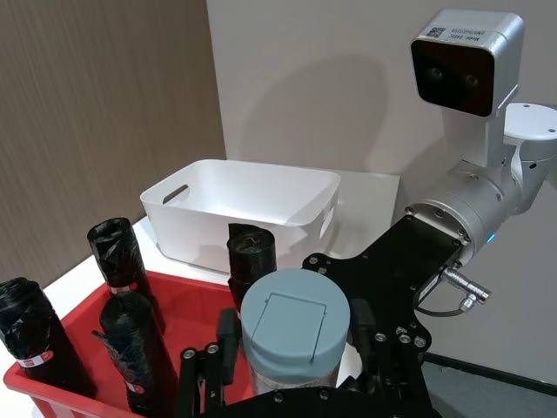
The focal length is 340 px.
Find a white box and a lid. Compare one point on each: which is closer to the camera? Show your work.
White box: at (205, 193), depth ~ 70.7 cm
Lid: at (294, 311), depth ~ 15.3 cm
Compare the depths: 15.3 < 70.7
Answer: lid
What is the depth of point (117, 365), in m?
0.27
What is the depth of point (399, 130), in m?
0.80
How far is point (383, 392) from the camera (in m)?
0.14
